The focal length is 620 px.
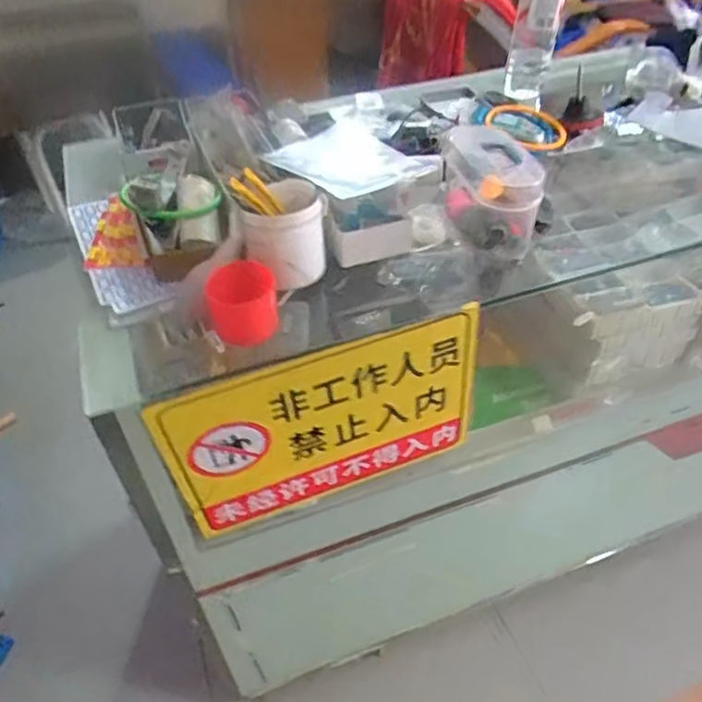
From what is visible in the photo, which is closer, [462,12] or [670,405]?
[670,405]

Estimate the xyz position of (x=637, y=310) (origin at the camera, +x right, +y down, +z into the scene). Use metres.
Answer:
(0.381, -0.053, 0.820)

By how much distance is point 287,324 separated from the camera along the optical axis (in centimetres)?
87.5

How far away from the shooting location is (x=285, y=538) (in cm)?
80.5

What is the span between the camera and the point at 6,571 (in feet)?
4.41

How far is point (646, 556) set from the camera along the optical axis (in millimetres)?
1295

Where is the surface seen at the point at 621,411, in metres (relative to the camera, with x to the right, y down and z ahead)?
(0.403, 0.090, 0.922)

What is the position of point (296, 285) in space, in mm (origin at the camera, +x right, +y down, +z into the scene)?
(-57, -68, 644)

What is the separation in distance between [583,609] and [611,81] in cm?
105.3

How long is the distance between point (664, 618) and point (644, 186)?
34.92 inches

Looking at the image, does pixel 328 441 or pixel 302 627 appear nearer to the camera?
pixel 328 441

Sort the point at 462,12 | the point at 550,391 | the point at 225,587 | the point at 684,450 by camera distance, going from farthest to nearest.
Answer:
1. the point at 462,12
2. the point at 684,450
3. the point at 550,391
4. the point at 225,587

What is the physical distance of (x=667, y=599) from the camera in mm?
1292

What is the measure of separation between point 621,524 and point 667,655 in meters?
0.33

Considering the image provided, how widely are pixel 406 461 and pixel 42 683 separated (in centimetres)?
88.2

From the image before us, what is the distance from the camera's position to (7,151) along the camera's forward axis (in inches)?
92.32

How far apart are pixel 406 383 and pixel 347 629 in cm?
62.7

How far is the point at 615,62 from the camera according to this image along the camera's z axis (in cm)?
104.9

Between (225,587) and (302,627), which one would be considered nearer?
(225,587)

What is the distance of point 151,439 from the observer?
59.1cm

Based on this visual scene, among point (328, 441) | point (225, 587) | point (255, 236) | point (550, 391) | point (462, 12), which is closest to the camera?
point (255, 236)

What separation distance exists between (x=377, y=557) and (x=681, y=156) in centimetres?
81.3

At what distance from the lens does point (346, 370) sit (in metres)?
0.63
